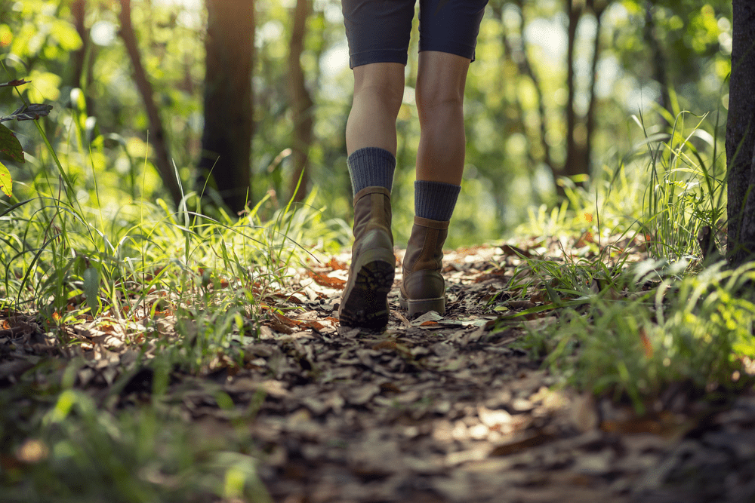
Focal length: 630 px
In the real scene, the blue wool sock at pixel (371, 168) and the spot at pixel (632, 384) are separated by 0.6 meters, point to point.
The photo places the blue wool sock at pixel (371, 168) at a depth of 1.3 meters.
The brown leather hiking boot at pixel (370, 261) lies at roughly 1.2 meters from the camera.
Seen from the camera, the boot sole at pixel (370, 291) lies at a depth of 1.2 meters.
